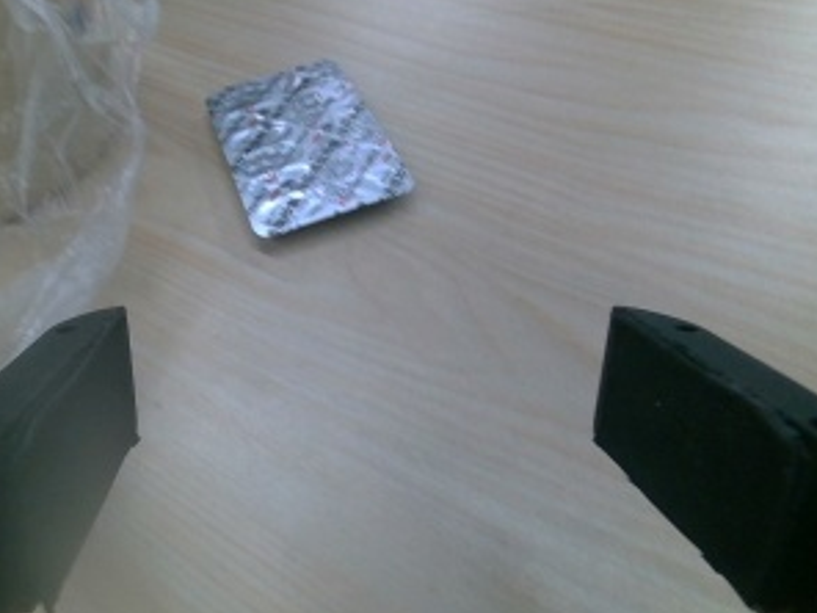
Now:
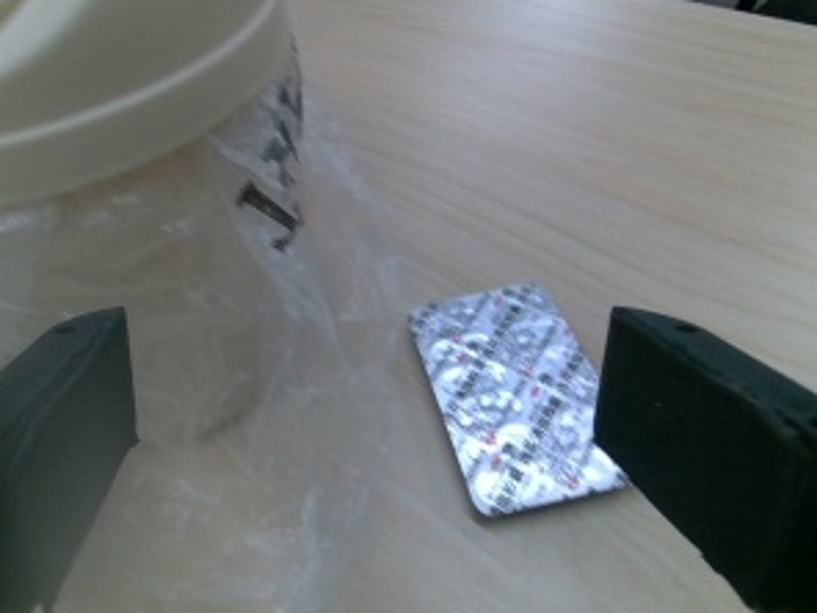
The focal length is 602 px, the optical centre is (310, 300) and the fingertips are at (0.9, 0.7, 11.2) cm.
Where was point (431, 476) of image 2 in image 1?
[220, 220]
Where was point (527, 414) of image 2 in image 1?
[307, 155]
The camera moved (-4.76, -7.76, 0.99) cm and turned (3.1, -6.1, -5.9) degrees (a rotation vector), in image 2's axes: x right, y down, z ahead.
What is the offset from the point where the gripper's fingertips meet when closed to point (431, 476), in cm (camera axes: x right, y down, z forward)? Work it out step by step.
Same point in image 1: (220, 220)
Lens distortion: small
Without the rotation = (220, 220) rotated by (-3.1, 6.1, 5.9) degrees = (292, 248)
Disparity in y = 248 − 476 = -228 px
Pixels from centre = 248 − 300 = -52 px
Depth = (focal length × move down − pixels from centre × move ahead) ÷ disparity = (602 × (-7.76) − (-52) × 0.99) ÷ (-228) = (-4671.52 − (-51.48)) ÷ (-228) = -4620.04 ÷ (-228) = 20.3 cm
Right of the camera = (x − centre x) × depth ÷ focal length = (431 − 310) × 20.3 ÷ 602 = 4.1 cm
Down from the camera = (y − centre y) × depth ÷ focal length = (476 − 300) × 20.3 ÷ 602 = 5.9 cm
From the fingertips = (right, down, depth) − fingertips = (4.1, 5.9, 20.3) − (0.9, 0.7, 11.2) = (3.2, 5.2, 9.1) cm
If I closed now, would that point be between the fingertips? no
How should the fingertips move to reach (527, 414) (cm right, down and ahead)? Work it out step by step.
Same point in image 1: (307, 155)
Lens distortion: small
Without the rotation = (307, 155) rotated by (-3.1, 6.1, 5.9) degrees = (384, 192)
Disparity in y = 192 − 414 = -222 px
Pixels from centre = 192 − 300 = -108 px
Depth = (focal length × move down − pixels from centre × move ahead) ÷ disparity = (602 × (-7.76) − (-108) × 0.99) ÷ (-222) = (-4671.52 − (-106.92)) ÷ (-222) = -4564.6 ÷ (-222) = 20.6 cm
Right of the camera = (x − centre x) × depth ÷ focal length = (527 − 310) × 20.6 ÷ 602 = 7.4 cm
Down from the camera = (y − centre y) × depth ÷ focal length = (414 − 300) × 20.6 ÷ 602 = 3.9 cm
From the fingertips = (right, down, depth) − fingertips = (7.4, 3.9, 20.6) − (0.9, 0.7, 11.2) = (6.5, 3.2, 9.4) cm
If I closed now, would that point be between the fingertips? no
